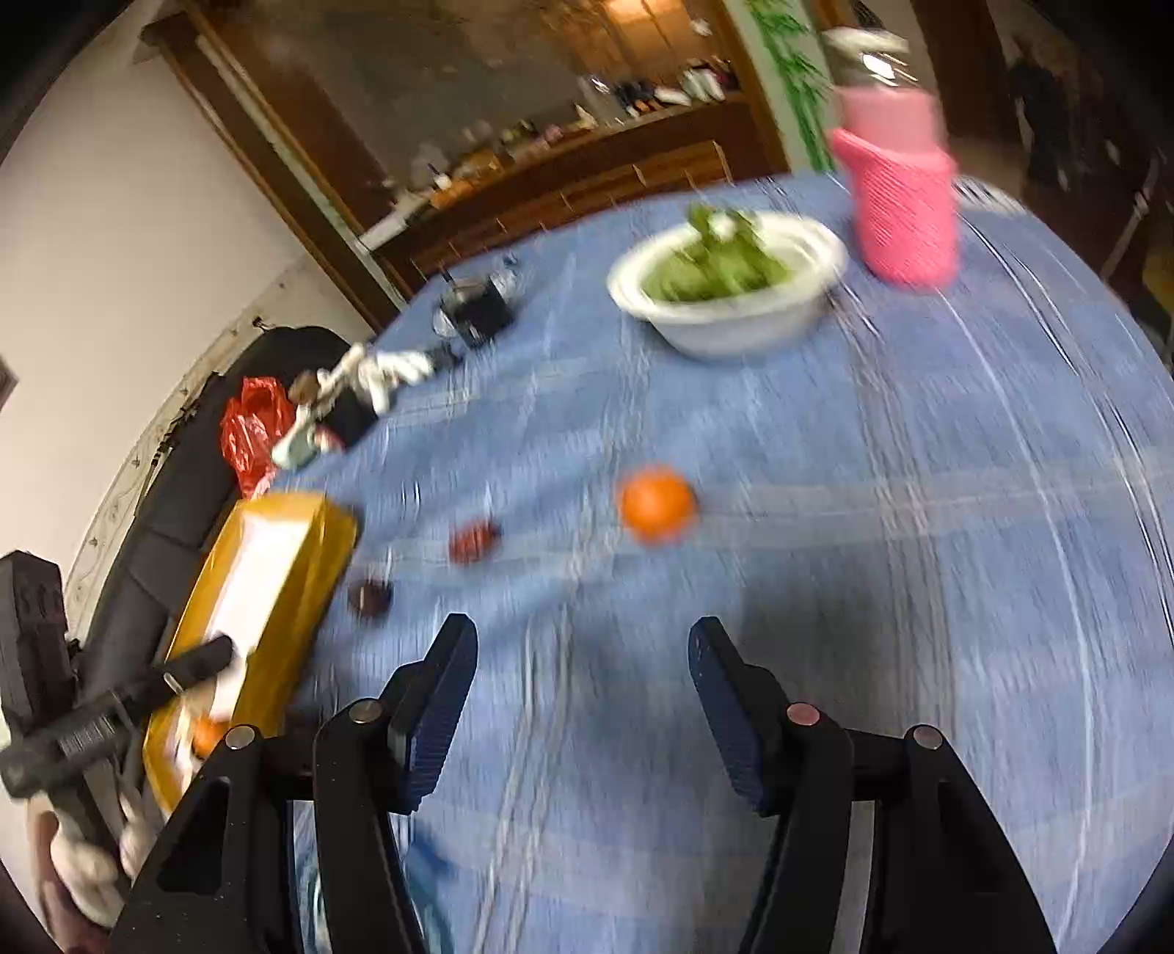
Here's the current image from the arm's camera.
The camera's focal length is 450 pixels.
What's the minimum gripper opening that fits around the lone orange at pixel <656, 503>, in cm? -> ~3.5 centimetres
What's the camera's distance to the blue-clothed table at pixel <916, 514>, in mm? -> ~154 millimetres
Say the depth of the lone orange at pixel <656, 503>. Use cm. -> ~19.0 centimetres
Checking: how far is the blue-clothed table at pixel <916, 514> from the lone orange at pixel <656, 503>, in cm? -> ~11.8 centimetres
